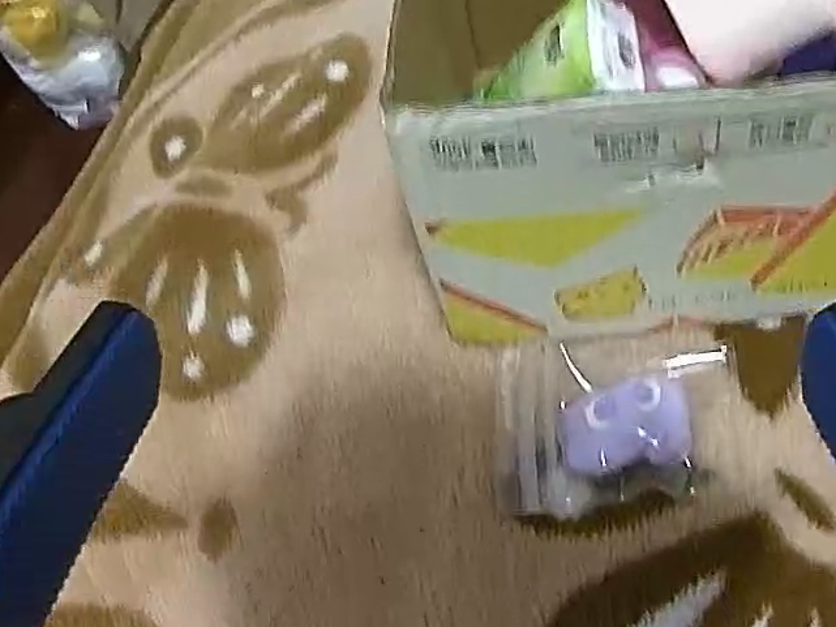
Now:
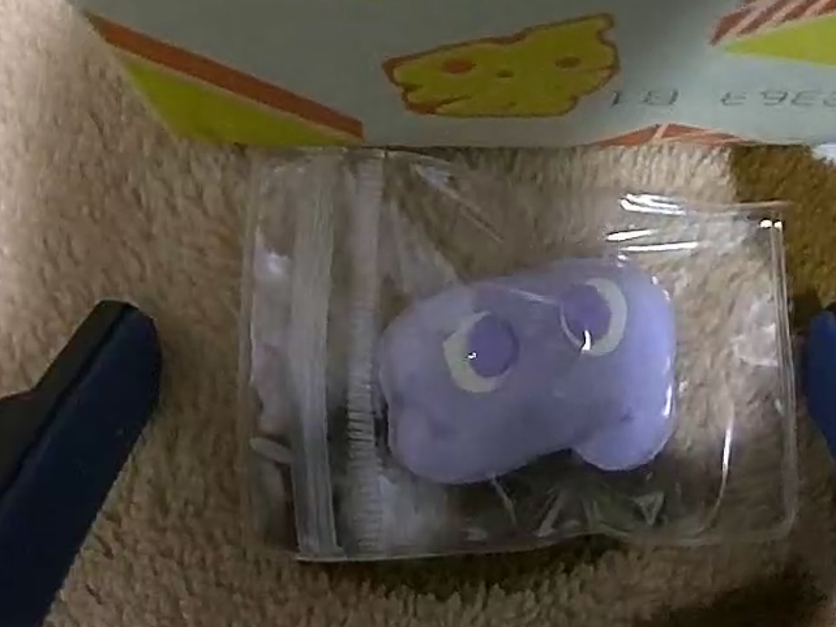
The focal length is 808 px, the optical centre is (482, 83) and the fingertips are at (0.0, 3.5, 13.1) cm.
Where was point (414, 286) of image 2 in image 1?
[570, 396]
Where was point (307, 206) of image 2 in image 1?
[523, 369]
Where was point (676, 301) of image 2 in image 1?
[687, 388]
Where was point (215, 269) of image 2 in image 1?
[480, 399]
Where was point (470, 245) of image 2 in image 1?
[594, 376]
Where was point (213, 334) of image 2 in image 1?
[481, 426]
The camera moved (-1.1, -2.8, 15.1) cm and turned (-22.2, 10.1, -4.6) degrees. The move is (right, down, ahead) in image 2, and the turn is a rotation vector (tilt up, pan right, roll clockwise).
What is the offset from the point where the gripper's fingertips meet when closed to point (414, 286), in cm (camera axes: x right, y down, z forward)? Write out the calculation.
Same point in image 1: (570, 396)
Lens distortion: too large to triangulate
Estimated depth ≈ 11.3 cm
Right of the camera = (x − centre x) × depth / focal length = (414 − 482) × 11.3 / 808 = -1.0 cm
Down from the camera = (y − centre y) × depth / focal length = (286 − 83) × 11.3 / 808 = 2.8 cm
Offset = (right, down, depth) − fingertips = (-1.0, 2.8, 11.3) − (0.0, 3.5, 13.1) = (-1.0, -0.7, -1.8) cm
Between the fingers? yes
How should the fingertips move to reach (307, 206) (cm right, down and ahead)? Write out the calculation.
Same point in image 1: (523, 369)
Lens distortion: too large to triangulate
Estimated depth ≈ 11.7 cm
Right of the camera = (x − centre x) × depth / focal length = (307 − 482) × 11.7 / 808 = -2.5 cm
Down from the camera = (y − centre y) × depth / focal length = (206 − 83) × 11.7 / 808 = 1.8 cm
Offset = (right, down, depth) − fingertips = (-2.5, 1.8, 11.7) − (0.0, 3.5, 13.1) = (-2.5, -1.7, -1.4) cm
Between the fingers? no
